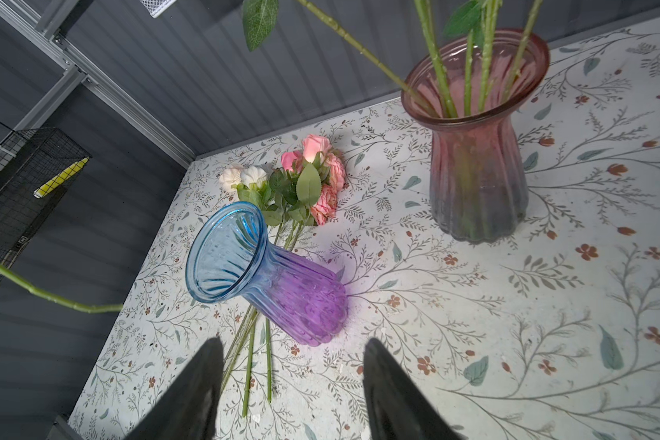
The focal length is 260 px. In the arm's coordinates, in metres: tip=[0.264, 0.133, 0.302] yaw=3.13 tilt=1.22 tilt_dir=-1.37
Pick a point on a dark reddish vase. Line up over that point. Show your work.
Dark reddish vase: at (478, 184)
Going straight down, the gripper lands at: (424, 407)
Error right in the picture ~ 0.121 m
Error up in the picture ~ 0.157 m
Picture right, in the arm's axes = (cos(yaw), sin(yaw)) = (cos(3.13), sin(3.13)) = (-1.000, 0.012)
Picture up, in the arm's axes = (-sin(yaw), cos(yaw)) = (-0.012, -1.000)
Move = error right * picture right + error up * picture up = 0.121 * (-1.000, 0.012) + 0.157 * (-0.012, -1.000) = (-0.123, -0.156) m
Target = tip + move = (0.264, 0.133) + (-0.123, -0.156) = (0.141, -0.023) m
Length of the move = sqrt((-0.123)**2 + (-0.156)**2) = 0.199 m
Lined up before the move (within 0.02 m)? 0.199 >= 0.02, so no
